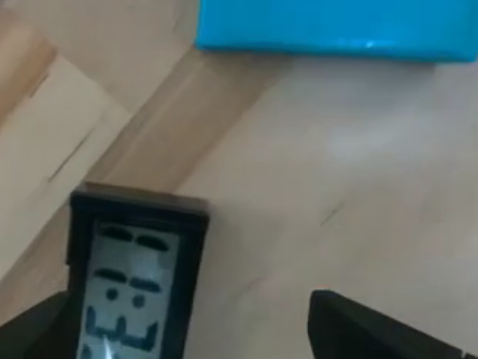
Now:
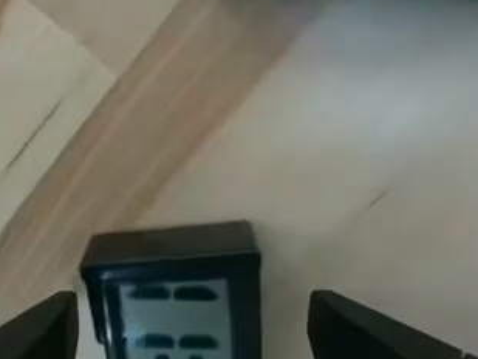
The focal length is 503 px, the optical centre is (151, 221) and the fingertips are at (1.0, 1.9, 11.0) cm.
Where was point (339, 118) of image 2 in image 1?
[299, 149]
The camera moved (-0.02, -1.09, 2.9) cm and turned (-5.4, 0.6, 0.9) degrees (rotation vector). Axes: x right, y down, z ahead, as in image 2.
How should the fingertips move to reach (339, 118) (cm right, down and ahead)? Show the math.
In image 1: (299, 149)
Lens distortion: small
Without the rotation = (299, 149) rotated by (5.4, -0.6, -0.9) degrees = (294, 98)
Shift in x = 294 - 339 = -45 px
Pixels from centre = 294 - 151 = 143 px
Depth = (focal length · move right - pixels from centre · move ahead) / shift = (503 · (-0.02) - 143 · 2.9) / (-45) = (-10.06 - 414.7) / (-45) = -424.76 / (-45) = 9.4 cm
Right of the camera = (x - centre x) · depth / focal length = (339 - 151) · 9.4 / 503 = 3.5 cm
Down from the camera = (y - centre y) · depth / focal length = (118 - 221) · 9.4 / 503 = -1.9 cm
From the fingertips = (right, down, depth) - fingertips = (3.5, -1.9, 9.4) - (1.0, 1.9, 11.0) = (2.5, -3.8, -1.6) cm
Would closing now pinch that exact spot? no
